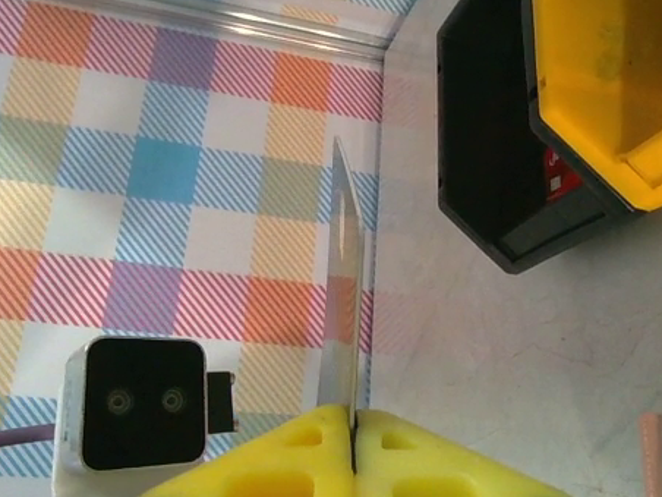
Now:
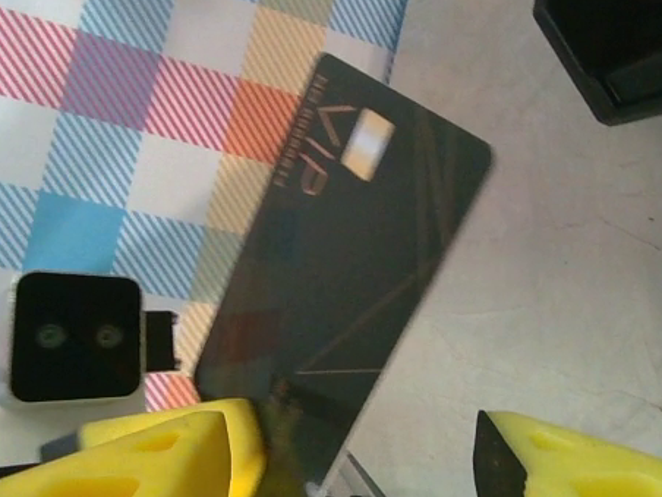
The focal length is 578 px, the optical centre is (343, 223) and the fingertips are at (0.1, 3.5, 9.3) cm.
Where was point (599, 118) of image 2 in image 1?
[506, 270]
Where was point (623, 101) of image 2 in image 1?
[516, 256]
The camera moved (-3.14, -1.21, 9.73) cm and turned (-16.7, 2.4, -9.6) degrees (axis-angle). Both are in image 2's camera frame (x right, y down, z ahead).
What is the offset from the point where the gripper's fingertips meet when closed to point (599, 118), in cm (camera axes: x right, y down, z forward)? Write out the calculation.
Same point in image 1: (506, 270)
Lens distortion: small
Without the rotation = (506, 270) rotated by (16.7, -2.4, 9.6) degrees = (486, 126)
Parallax in x = 486 - 599 = -113 px
Pixels from centre = 486 - 343 = 143 px
Depth = (focal length * move right - pixels from centre * move ahead) / parallax = (578 * (-3.14) - 143 * 9.73) / (-113) = (-1814.92 - 1391.39) / (-113) = -3206.31 / (-113) = 28.4 cm
Right of the camera ~ 12.7 cm
Down from the camera ~ -5.2 cm
Offset = (right, down, depth) - fingertips = (12.7, -5.2, 28.4) - (0.1, 3.5, 9.3) = (12.6, -8.7, 19.1) cm
Would the fingertips close on that exact spot? no
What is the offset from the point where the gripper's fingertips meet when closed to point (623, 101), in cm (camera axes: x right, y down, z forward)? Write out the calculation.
Same point in image 1: (516, 256)
Lens distortion: small
Without the rotation = (516, 256) rotated by (16.7, -2.4, 9.6) degrees = (499, 113)
Parallax in x = 499 - 623 = -124 px
Pixels from centre = 499 - 343 = 156 px
Depth = (focal length * move right - pixels from centre * move ahead) / parallax = (578 * (-3.14) - 156 * 9.73) / (-124) = (-1814.92 - 1517.88) / (-124) = -3332.8 / (-124) = 26.9 cm
Right of the camera ~ 13.2 cm
Down from the camera ~ -5.7 cm
Offset = (right, down, depth) - fingertips = (13.2, -5.7, 26.9) - (0.1, 3.5, 9.3) = (13.1, -9.2, 17.6) cm
Would the fingertips close on that exact spot? no
